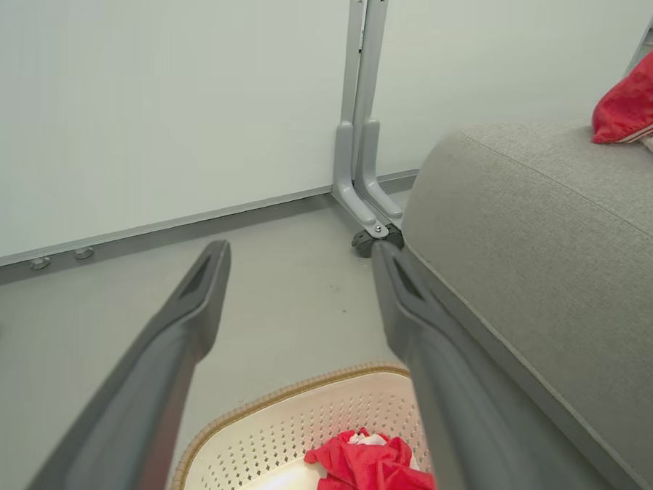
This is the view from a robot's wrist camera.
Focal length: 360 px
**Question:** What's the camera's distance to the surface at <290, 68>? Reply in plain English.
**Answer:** The depth is 0.713 m.

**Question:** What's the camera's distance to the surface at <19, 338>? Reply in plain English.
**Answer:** About 0.594 m.

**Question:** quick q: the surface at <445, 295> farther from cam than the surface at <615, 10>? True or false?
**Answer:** False

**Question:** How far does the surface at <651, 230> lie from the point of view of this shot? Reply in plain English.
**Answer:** It's roughly 0.382 m from the lens.

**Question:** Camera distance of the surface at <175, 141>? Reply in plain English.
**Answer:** Around 0.687 m.

